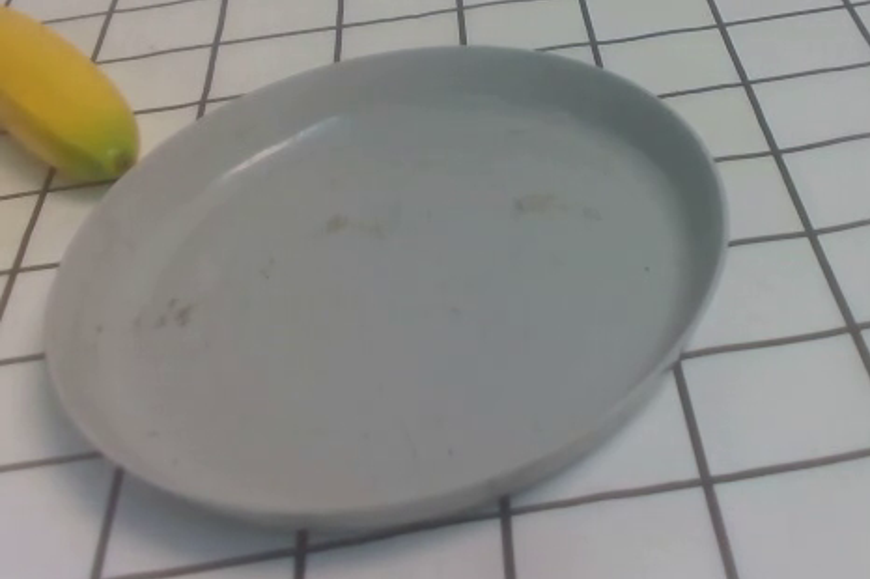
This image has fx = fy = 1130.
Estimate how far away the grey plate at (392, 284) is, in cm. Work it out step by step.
True size: about 18.9 cm
Opposite edges: (52, 368), (723, 213)
Apparent size = sqrt((723 - 52)^2 + (368 - 213)^2) = 689 px
Distance from the camera = focal length * true size / apparent size = 1130 * 18.9 / 689 = 31.0 cm
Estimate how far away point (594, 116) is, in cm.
38.0
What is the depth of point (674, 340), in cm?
30.2
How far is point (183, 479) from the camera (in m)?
0.289
